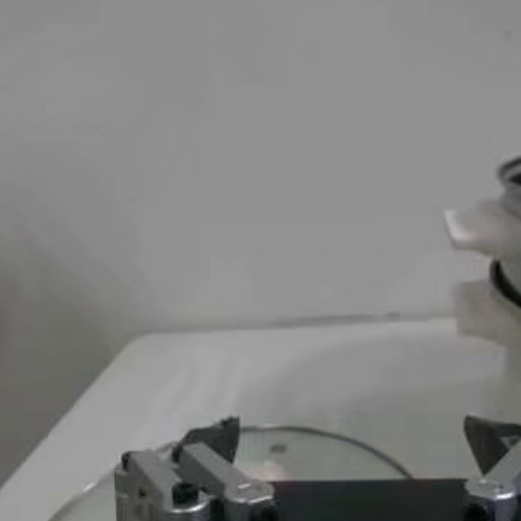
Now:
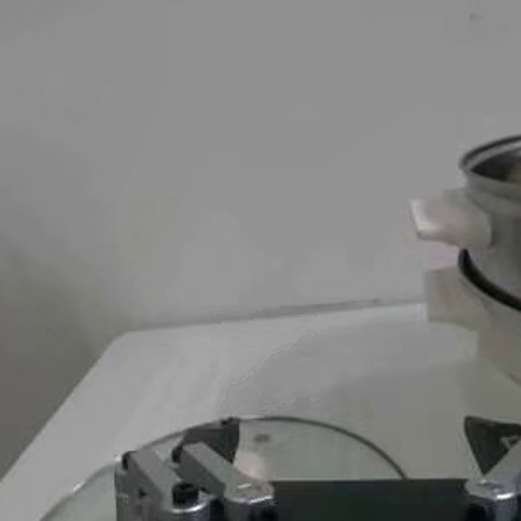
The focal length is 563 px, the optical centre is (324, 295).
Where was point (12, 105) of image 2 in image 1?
[43, 102]
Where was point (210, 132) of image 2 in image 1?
[238, 137]
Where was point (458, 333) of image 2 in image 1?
[480, 351]
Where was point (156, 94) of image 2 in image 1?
[185, 97]
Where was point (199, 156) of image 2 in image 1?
[225, 160]
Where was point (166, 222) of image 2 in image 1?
[188, 226]
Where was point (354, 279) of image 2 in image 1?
[375, 291]
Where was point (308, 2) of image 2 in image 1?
[342, 11]
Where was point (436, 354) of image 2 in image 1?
[457, 371]
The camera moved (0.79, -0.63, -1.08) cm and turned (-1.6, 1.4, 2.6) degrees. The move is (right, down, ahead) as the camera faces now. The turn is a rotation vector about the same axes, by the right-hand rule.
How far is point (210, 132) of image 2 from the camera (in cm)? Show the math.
In image 1: (238, 137)
Lens distortion: small
Corrected for the turn = (238, 137) rotated by (1.6, -1.4, -2.6) degrees = (216, 124)
Shift in y = 124 - 132 = -8 px, too small to triangulate
Depth by eye ≈ 65.0 cm
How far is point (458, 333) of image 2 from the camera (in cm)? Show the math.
In image 1: (480, 351)
Lens distortion: small
Corrected for the turn = (480, 351) rotated by (1.6, -1.4, -2.6) degrees = (467, 328)
Shift in x = 467 - 458 = 9 px, too small to triangulate
Depth by eye ≈ 62.5 cm
